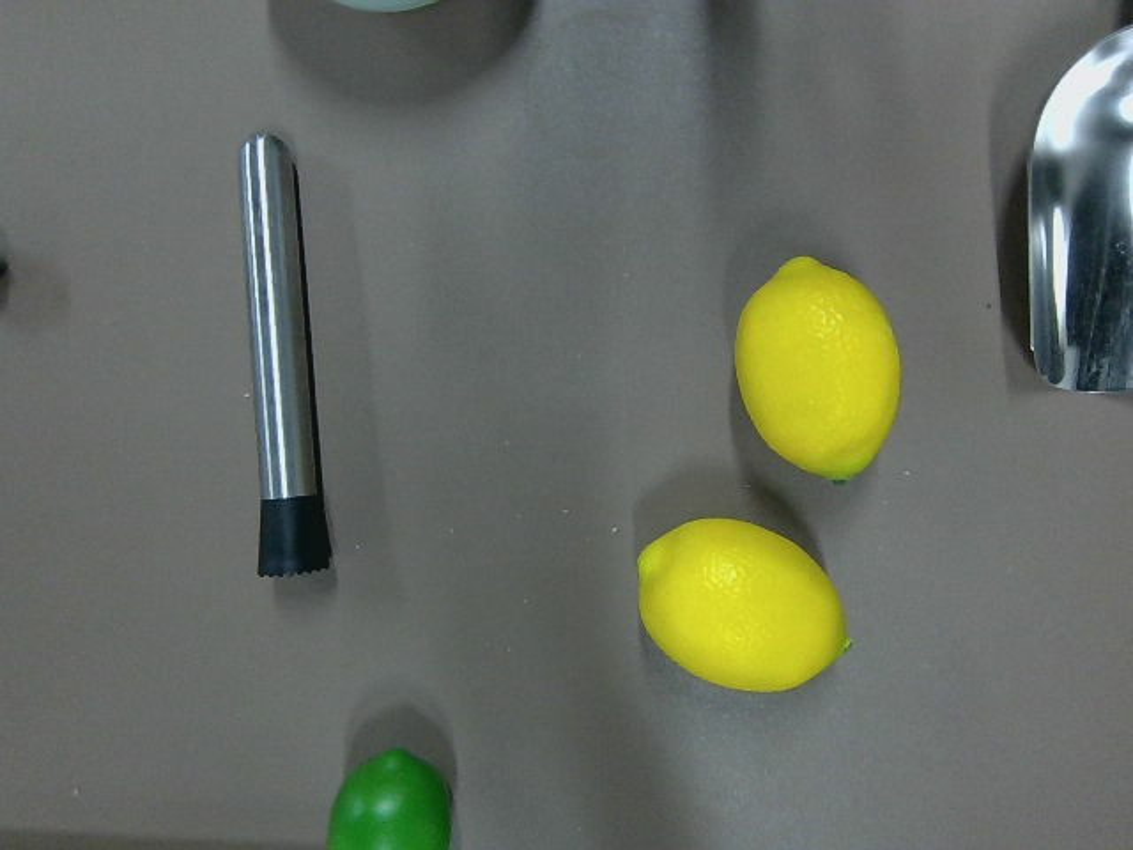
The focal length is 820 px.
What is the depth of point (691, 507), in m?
0.378
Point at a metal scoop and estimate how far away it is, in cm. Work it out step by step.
Position in the image: (1080, 176)
Edges: (1080, 59), (1080, 390)
Span in the image = 390 − 59 = 331 px
Physical span ≈ 13.7 cm
Depth = focal length × physical span ÷ span in the image = 820 × 13.7 ÷ 331 = 33.9 cm
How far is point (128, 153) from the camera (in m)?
0.410
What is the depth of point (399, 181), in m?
0.395
